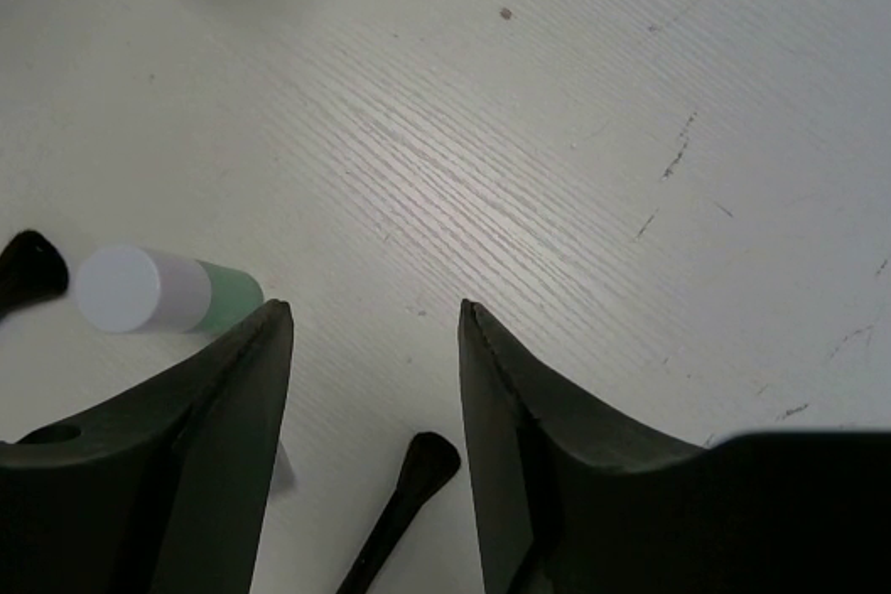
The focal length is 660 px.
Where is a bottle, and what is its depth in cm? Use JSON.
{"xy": [129, 289], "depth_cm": 21.3}
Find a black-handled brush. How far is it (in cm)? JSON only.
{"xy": [27, 275], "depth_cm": 33.1}
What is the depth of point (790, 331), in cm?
30.6
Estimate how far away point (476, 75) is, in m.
0.333
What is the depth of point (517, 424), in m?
0.083
